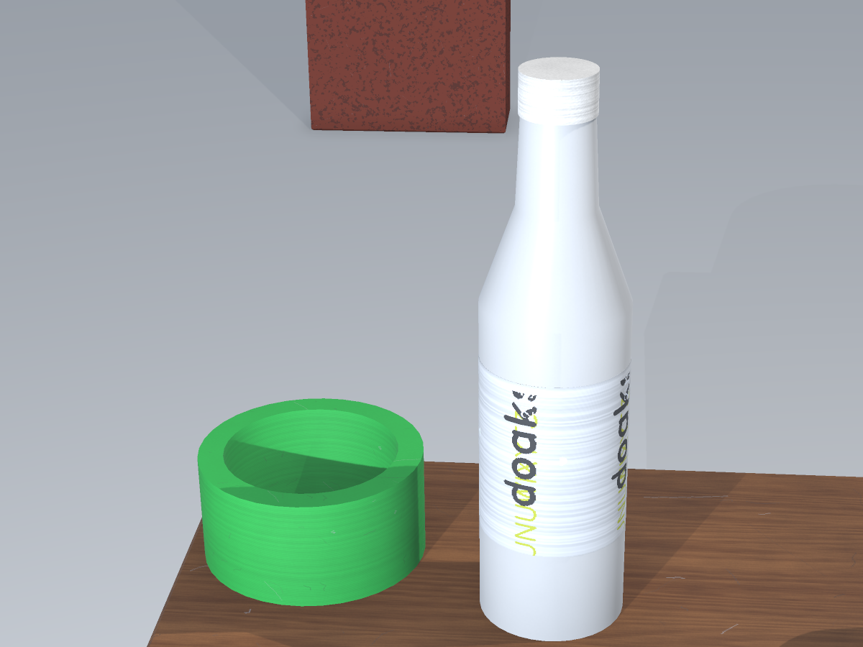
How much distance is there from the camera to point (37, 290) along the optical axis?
2.800 m

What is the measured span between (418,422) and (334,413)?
1574 mm

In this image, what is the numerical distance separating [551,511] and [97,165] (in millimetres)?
2759

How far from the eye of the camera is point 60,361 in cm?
256.0

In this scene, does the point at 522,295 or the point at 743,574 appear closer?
the point at 522,295

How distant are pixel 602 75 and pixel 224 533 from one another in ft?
10.412

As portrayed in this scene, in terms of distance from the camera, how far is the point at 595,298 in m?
0.659

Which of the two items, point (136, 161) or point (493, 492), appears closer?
point (493, 492)

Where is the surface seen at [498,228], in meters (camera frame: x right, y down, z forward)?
(0.115, -0.162, 3.009)

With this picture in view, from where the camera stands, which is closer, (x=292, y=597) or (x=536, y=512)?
(x=536, y=512)

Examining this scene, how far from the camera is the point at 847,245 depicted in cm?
291.6

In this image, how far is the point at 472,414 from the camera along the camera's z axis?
94.03 inches

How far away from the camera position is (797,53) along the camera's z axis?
3954mm

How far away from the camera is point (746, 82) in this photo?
148.05 inches

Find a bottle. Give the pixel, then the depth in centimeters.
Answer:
(554, 377), 66.5 centimeters

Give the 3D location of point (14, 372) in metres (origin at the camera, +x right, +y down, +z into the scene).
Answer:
(-0.598, 0.071, 2.528)

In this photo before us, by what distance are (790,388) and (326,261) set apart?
828mm

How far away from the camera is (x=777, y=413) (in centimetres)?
237.6
